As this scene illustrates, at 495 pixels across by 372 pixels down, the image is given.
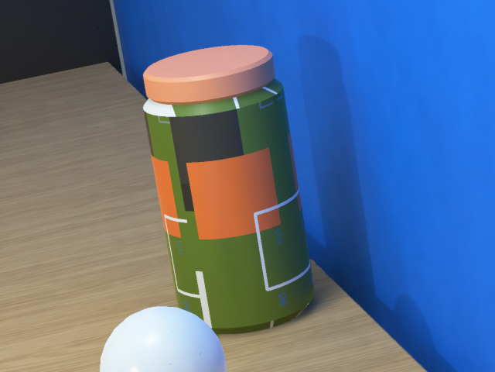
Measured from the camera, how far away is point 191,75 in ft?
3.284

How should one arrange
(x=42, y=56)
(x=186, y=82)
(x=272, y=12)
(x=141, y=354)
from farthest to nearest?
(x=42, y=56)
(x=272, y=12)
(x=186, y=82)
(x=141, y=354)

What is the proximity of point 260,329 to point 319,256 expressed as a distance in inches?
6.67

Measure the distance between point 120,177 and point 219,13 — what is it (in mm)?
146

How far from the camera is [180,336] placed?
89.6 centimetres

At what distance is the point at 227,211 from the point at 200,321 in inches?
4.41

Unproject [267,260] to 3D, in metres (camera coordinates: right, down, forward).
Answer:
(0.011, 0.041, 1.025)

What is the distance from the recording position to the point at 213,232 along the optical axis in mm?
1018

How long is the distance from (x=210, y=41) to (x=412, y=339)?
42.2cm

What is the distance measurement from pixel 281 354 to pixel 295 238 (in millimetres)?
71

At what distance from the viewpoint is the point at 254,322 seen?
103.1cm

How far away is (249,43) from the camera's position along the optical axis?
1262 mm

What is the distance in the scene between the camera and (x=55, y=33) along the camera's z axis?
177.0 centimetres

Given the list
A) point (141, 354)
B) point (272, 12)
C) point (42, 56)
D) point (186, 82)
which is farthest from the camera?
point (42, 56)

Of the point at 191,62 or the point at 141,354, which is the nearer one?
the point at 141,354

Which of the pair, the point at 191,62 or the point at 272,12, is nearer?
the point at 191,62

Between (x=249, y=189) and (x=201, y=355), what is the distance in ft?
0.462

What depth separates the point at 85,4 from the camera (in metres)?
1.770

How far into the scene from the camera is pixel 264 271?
1025 millimetres

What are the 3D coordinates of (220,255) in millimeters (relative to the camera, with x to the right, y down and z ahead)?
(-14, 37, 1021)

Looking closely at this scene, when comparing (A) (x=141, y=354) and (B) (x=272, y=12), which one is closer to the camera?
(A) (x=141, y=354)

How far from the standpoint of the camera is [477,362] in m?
0.922

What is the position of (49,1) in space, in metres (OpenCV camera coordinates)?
(-0.185, -0.172, 1.761)
